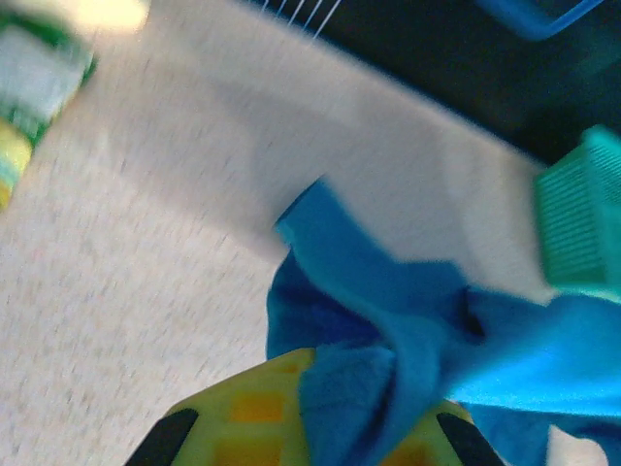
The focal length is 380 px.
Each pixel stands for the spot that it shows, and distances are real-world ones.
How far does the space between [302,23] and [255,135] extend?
18.7cm

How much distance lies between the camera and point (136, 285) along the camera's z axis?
1.018 feet

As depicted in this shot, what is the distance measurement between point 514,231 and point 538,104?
19.1cm

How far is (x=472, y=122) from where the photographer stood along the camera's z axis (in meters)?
0.602

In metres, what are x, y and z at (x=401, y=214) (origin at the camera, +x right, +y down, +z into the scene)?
(0.112, -0.023, 0.468)

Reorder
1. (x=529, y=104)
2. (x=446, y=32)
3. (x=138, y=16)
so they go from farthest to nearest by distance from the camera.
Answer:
(x=529, y=104) → (x=446, y=32) → (x=138, y=16)

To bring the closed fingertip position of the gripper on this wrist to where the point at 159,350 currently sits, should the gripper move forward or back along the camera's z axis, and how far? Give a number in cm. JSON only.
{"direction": "forward", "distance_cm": 21.3}

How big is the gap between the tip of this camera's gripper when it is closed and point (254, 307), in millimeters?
267

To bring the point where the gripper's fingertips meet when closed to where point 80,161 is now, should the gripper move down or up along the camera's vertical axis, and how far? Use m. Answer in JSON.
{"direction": "up", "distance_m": 0.094}

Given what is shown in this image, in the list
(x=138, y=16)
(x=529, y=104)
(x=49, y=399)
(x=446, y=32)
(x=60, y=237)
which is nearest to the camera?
(x=49, y=399)

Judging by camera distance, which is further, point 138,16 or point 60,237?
point 138,16

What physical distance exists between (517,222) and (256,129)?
0.426 m

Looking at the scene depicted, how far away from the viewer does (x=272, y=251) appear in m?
0.374

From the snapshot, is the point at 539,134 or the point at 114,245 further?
the point at 539,134

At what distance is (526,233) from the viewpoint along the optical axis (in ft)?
1.910

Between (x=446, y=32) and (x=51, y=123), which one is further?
(x=446, y=32)

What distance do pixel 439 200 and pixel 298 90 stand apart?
23.3 centimetres

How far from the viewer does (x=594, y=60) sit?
1.565 ft

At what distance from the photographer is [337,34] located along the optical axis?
49.0cm

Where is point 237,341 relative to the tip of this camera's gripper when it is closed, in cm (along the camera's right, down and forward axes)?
(-6.7, 6.3, 24.4)

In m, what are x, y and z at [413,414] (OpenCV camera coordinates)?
(0.017, 0.030, 0.062)

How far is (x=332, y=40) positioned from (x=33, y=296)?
441 mm

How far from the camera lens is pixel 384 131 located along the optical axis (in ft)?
1.618

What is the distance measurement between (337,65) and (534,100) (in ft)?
0.991

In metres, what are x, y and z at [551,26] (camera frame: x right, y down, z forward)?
(0.286, -0.244, 0.442)

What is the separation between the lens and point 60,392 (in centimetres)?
26.9

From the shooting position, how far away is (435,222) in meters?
0.493
